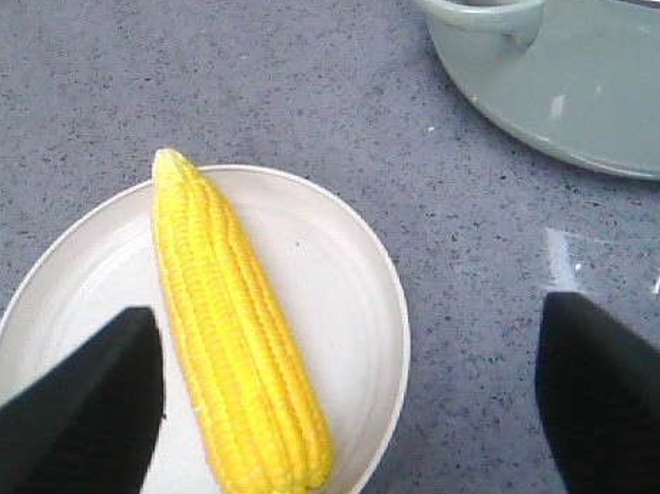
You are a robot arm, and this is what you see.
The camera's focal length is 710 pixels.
For alignment with the pot at (659,57), the direction of travel is right.
From the fingertips, the distance to the cream plate at (328,265) comes to 24.3 cm.
The distance between the lens and the pot at (659,57) is 29.0 cm.
Looking through the wrist camera, the vertical separation between the gripper's forward line and the pot at (659,57) is 0.6 cm up.
